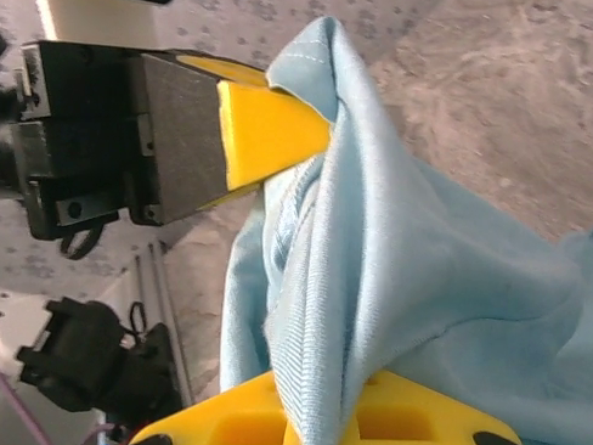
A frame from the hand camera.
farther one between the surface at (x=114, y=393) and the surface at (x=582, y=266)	surface at (x=114, y=393)
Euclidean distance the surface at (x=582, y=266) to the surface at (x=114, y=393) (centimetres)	42
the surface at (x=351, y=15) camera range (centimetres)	73
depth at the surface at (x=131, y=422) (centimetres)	50
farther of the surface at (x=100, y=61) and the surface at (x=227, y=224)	surface at (x=227, y=224)
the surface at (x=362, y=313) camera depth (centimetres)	7
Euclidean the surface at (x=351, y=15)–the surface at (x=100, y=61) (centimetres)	65
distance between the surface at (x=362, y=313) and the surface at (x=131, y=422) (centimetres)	50
